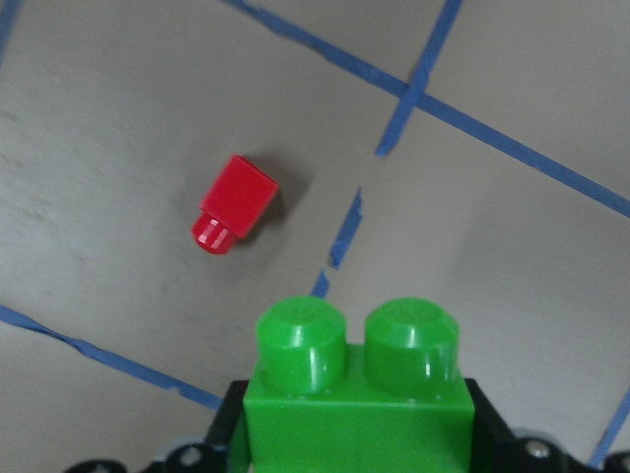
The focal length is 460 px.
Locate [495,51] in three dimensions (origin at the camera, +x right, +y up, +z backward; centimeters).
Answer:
(11.1, 11.5, -28.5)

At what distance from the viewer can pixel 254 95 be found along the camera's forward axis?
0.283m

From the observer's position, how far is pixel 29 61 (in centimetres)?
27.5

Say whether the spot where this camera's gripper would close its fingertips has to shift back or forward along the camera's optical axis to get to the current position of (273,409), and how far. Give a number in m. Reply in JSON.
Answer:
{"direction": "back", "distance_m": 0.034}

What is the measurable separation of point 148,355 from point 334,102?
0.205m

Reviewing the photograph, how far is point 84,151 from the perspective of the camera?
0.284 m

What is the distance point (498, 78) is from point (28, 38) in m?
0.289

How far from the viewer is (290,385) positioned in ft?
0.415

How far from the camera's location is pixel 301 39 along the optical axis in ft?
0.916

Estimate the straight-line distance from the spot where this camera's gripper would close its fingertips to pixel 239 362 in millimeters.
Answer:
165

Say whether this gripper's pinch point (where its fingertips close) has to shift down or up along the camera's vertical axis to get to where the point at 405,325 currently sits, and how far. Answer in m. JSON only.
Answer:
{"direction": "up", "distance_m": 0.034}

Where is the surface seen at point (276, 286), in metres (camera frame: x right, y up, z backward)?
(-0.027, -0.033, -0.302)

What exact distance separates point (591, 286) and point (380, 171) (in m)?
0.165

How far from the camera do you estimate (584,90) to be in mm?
291

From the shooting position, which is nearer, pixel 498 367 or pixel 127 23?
pixel 127 23

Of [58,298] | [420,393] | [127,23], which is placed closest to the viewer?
[420,393]

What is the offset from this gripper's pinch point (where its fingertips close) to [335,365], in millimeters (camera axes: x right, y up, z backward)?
(-7, 22, 32)

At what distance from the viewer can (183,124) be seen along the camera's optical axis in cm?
28.4

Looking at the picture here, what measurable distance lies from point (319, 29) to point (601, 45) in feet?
0.586

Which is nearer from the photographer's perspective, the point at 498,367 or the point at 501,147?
the point at 501,147

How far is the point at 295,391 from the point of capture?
0.415 feet

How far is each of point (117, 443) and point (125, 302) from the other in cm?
10.2

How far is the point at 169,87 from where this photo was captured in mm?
280

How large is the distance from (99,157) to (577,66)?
0.306 m

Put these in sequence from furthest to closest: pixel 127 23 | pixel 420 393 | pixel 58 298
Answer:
pixel 58 298 > pixel 127 23 > pixel 420 393

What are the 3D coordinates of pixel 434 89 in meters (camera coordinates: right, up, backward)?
(0.074, 0.092, -0.287)
